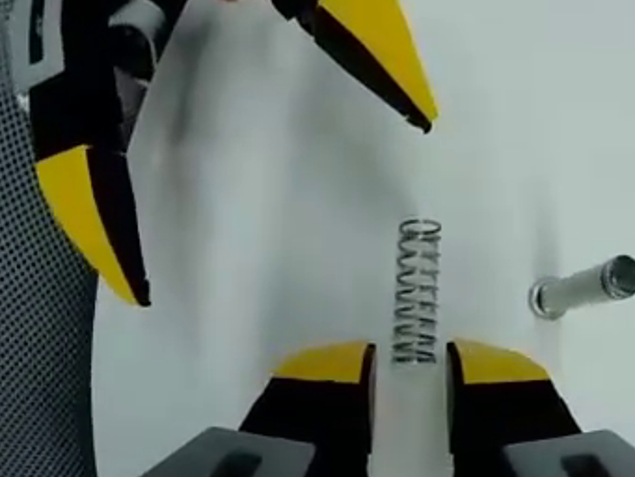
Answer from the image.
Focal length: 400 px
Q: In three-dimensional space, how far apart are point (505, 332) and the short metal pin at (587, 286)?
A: approximately 49 millimetres
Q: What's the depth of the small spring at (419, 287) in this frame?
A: approximately 141 millimetres
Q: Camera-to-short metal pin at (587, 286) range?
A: approximately 87 millimetres
